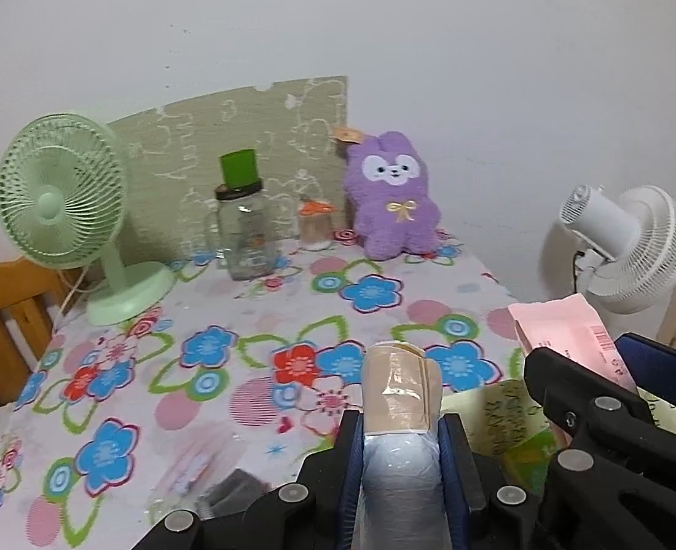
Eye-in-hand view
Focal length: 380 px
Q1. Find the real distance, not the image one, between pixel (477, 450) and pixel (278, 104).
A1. ~22.9 inches

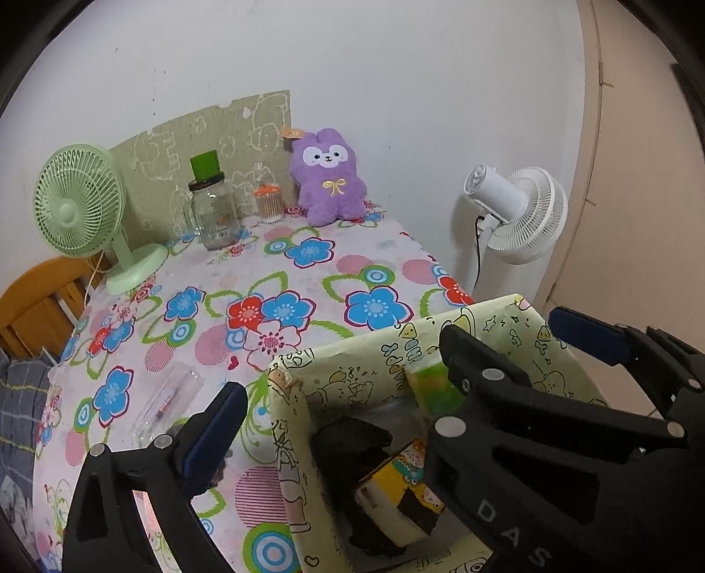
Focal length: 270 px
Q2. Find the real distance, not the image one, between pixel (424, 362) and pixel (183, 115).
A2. ~24.8 inches

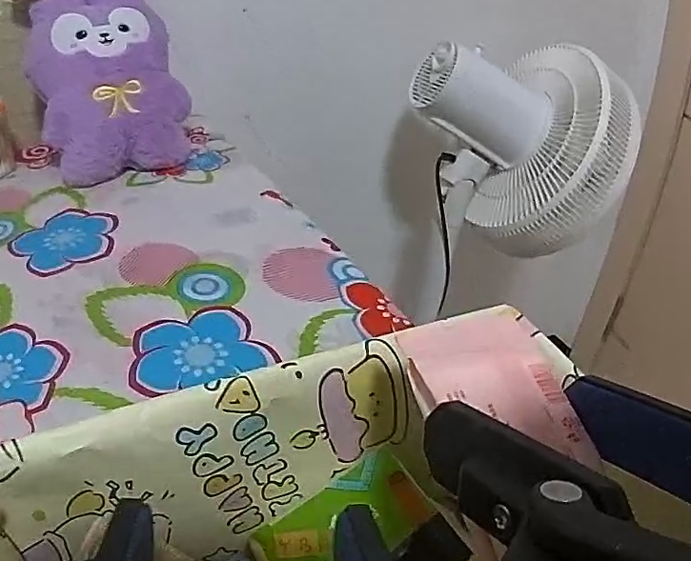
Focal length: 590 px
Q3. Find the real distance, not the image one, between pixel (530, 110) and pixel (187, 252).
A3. ~18.0 inches

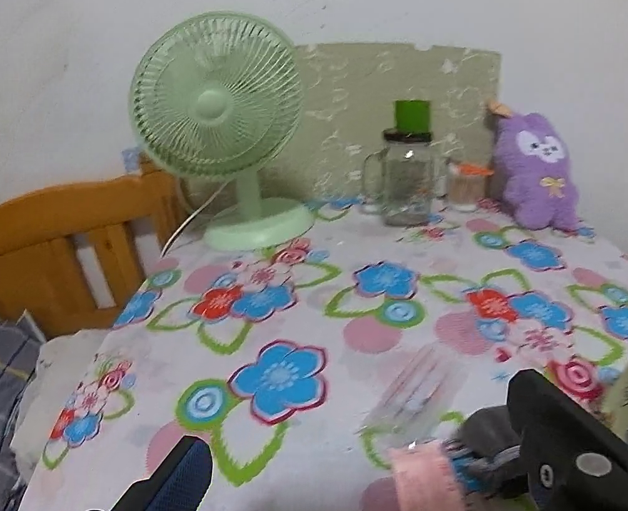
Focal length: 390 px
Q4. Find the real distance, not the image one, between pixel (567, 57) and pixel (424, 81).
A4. ~11.3 inches

